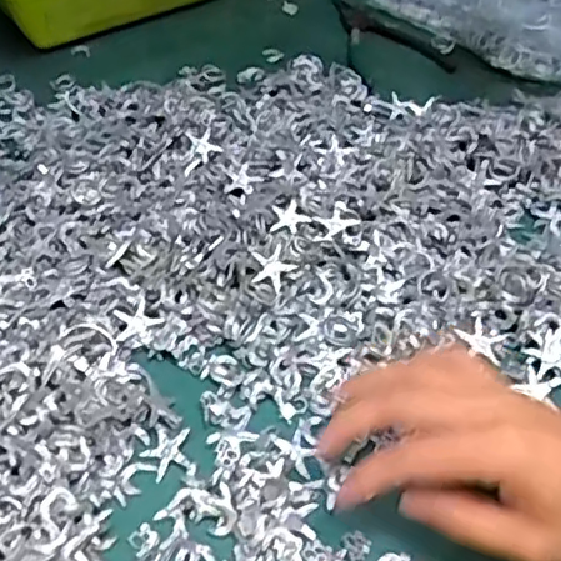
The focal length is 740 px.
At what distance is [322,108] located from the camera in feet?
1.912

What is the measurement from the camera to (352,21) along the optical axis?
2.276 feet

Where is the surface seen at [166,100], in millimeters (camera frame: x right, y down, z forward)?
(-93, -147, 588)

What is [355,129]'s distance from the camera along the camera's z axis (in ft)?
1.902

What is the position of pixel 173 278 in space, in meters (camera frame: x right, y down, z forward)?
(-0.066, -0.002, 0.448)

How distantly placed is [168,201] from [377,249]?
0.149m

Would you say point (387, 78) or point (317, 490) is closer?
point (317, 490)

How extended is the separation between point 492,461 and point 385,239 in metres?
0.211

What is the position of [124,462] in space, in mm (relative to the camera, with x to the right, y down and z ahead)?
(-79, 92, 378)

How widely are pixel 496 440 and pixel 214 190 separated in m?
0.276

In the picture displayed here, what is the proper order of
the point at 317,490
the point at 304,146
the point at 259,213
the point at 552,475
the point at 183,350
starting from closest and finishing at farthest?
the point at 552,475, the point at 317,490, the point at 183,350, the point at 259,213, the point at 304,146

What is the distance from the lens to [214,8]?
0.727 m

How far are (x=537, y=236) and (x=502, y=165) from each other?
0.062 m

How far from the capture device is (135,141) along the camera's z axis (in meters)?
0.544

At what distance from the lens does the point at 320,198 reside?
48.6 cm

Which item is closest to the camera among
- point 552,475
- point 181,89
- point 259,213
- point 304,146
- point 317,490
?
point 552,475

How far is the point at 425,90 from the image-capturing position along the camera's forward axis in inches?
23.70

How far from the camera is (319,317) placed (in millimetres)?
438

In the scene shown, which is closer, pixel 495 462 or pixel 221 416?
pixel 495 462

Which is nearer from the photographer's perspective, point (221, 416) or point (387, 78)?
point (221, 416)

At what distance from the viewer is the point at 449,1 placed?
722mm

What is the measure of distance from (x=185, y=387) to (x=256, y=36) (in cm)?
39.6

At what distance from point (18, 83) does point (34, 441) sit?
360 mm
